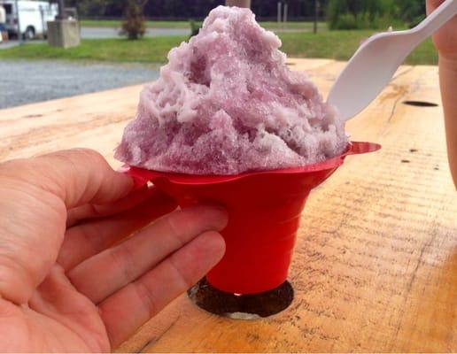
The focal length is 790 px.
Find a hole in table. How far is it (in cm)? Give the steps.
Pixel: (241, 301)
Opposite edges: (189, 297), (290, 303)
Size in pixels = √((290 − 189)² + (303 − 297)²) = 101 px
Physical size ≈ 5.7 cm
Distance = focal length × physical size ÷ size in pixels = 790 × 5.7 ÷ 101 = 44.6 cm
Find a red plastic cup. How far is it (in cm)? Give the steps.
Pixel: (253, 216)
Opposite edges: (138, 184), (379, 147)
Size in pixels = √((379 − 138)² + (184 − 147)²) = 244 px
Physical size ≈ 13.0 cm
Distance = focal length × physical size ÷ size in pixels = 790 × 13.0 ÷ 244 = 42.1 cm
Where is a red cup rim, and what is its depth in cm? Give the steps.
Pixel: (221, 179)
Opposite edges: (135, 180), (379, 147)
Size in pixels = √((379 − 135)² + (180 − 147)²) = 246 px
Physical size ≈ 12.7 cm
Distance = focal length × physical size ÷ size in pixels = 790 × 12.7 ÷ 246 = 40.8 cm
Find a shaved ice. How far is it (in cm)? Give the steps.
Pixel: (230, 107)
Opposite edges: (138, 111), (331, 107)
Size in pixels = √((331 − 138)² + (111 − 107)²) = 193 px
Physical size ≈ 10.2 cm
Distance = focal length × physical size ÷ size in pixels = 790 × 10.2 ÷ 193 = 41.8 cm
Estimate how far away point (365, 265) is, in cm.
47.7
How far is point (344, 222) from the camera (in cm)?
53.6
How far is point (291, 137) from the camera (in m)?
0.411
